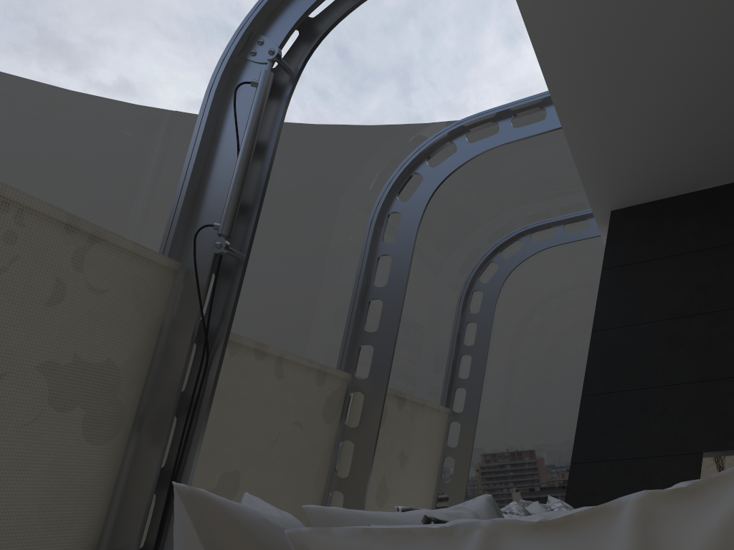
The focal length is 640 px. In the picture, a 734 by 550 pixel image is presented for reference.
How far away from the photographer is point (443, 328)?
5422 mm

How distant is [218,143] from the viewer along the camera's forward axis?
108 inches

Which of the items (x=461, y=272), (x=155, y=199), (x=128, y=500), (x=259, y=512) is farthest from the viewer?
(x=461, y=272)

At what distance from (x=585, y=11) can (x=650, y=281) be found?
7.43ft

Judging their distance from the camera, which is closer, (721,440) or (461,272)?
(721,440)

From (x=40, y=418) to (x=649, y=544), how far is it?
79.9 inches

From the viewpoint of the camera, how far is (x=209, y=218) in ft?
8.61

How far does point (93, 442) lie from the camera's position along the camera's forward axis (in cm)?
229

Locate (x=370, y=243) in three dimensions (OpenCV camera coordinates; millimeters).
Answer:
(26, -202, 4120)

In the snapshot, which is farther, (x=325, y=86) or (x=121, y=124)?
(x=325, y=86)

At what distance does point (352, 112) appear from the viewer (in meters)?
3.58

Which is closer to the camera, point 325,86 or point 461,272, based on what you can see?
point 325,86

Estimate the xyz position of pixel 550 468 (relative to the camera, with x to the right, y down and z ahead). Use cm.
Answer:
(147, 155, 509)

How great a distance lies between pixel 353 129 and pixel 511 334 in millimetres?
2679

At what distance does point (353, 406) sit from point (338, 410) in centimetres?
17

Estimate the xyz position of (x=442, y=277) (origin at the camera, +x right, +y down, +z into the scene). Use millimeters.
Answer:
(632, 21, 5311)

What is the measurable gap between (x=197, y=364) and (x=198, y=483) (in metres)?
0.62

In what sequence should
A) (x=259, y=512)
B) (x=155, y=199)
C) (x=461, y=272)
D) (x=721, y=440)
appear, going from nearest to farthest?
(x=259, y=512) < (x=155, y=199) < (x=721, y=440) < (x=461, y=272)

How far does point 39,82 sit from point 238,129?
32.0 inches

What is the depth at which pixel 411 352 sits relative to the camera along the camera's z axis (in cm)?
488

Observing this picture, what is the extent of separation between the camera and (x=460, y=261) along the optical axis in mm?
5502

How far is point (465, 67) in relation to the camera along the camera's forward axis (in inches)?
142

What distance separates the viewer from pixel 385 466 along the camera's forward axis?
14.7 feet
